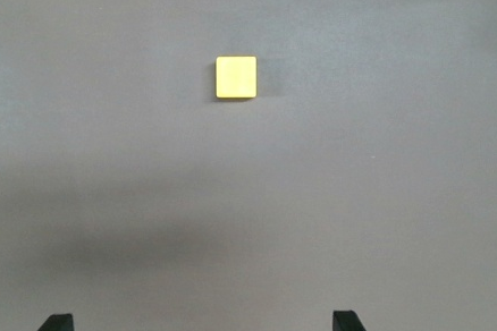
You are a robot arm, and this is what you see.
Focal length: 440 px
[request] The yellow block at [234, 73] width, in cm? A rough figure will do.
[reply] 5
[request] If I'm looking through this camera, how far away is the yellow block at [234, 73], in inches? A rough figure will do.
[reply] 22
